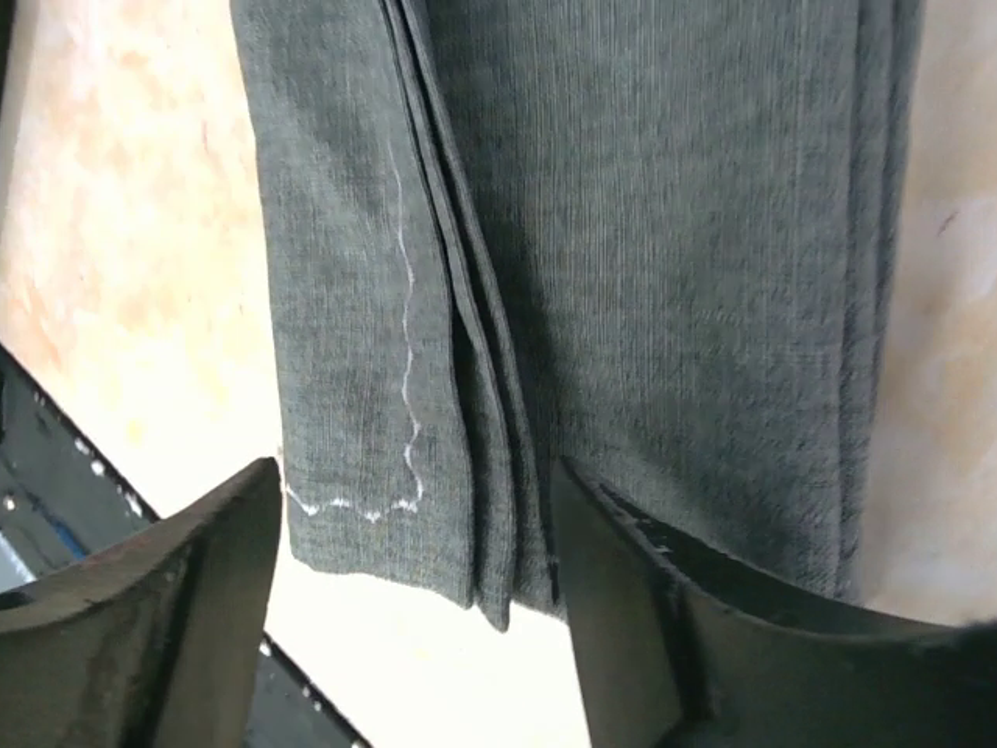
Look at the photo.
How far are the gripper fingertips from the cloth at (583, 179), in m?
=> 0.074 meters from the fingertips.
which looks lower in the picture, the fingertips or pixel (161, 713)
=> In the picture, pixel (161, 713) appears lower than the fingertips.
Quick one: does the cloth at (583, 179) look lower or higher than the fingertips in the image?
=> The cloth at (583, 179) is higher in the image.
